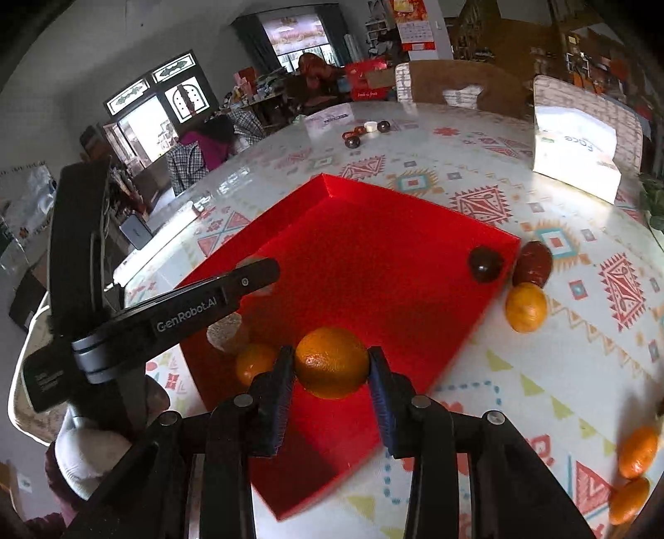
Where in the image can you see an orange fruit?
(629,500)

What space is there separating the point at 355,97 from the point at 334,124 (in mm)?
2321

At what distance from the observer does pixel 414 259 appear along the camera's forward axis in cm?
20.6

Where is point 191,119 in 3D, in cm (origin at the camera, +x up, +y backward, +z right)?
(320.8, -359.7, -262.9)

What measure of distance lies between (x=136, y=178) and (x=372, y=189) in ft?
16.394

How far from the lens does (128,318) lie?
0.241 ft

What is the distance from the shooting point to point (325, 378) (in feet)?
0.332

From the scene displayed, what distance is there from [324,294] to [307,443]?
0.118 metres

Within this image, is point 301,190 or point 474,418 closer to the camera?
point 474,418

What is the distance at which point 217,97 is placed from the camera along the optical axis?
3.608 metres

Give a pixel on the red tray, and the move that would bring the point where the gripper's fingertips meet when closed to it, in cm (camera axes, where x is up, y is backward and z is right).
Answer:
(415, 232), offset (8.7, -9.6, 8.1)

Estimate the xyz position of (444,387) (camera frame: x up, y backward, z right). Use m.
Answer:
(-0.063, -0.139, 0.073)

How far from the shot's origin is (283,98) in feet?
9.152

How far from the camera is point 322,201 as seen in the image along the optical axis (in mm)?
307

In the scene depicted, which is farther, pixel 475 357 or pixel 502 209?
pixel 502 209

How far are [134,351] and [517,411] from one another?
201mm

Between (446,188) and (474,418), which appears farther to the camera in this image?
(446,188)

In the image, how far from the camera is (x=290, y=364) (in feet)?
0.338

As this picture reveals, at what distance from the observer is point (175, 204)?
565 mm
